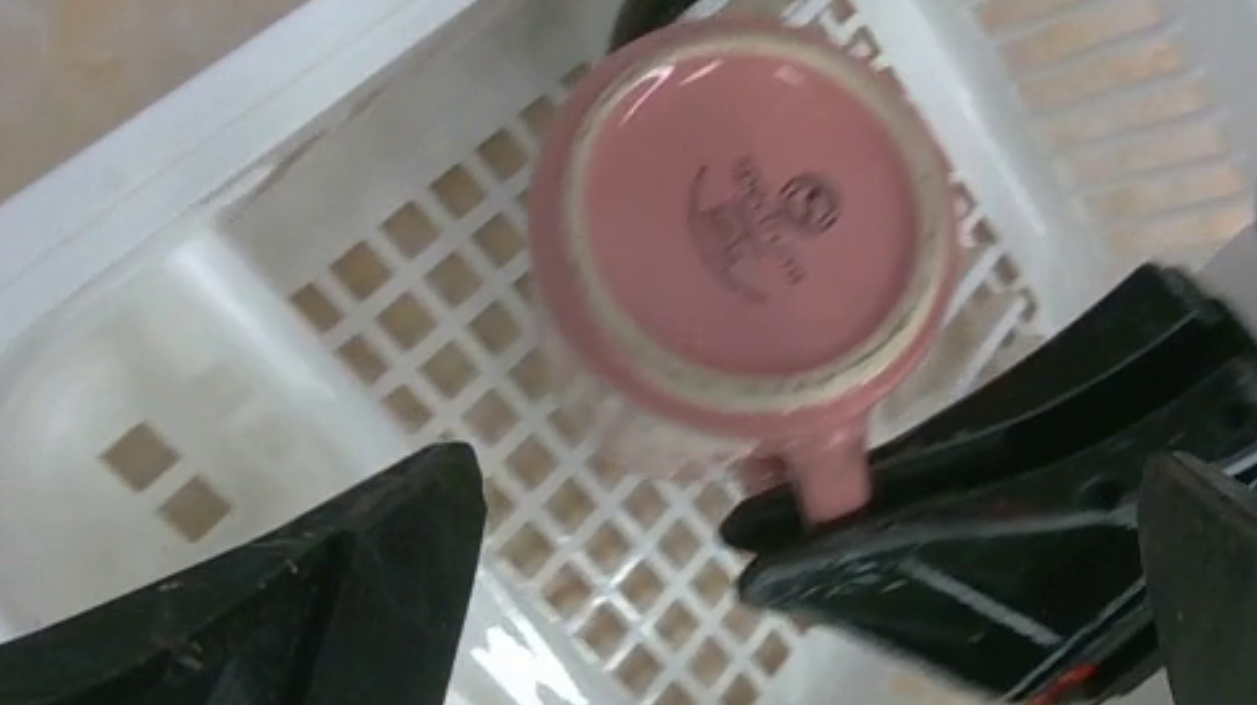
Q1. Hit the dish rack at (232, 316) from its left side, as seen in the image: would it move toward the picture's middle?
A1. yes

Q2. If the dish rack at (232, 316) swapped spots with whatever lies at the centre of the frame, would the dish rack at (232, 316) head right or left?
A2. right

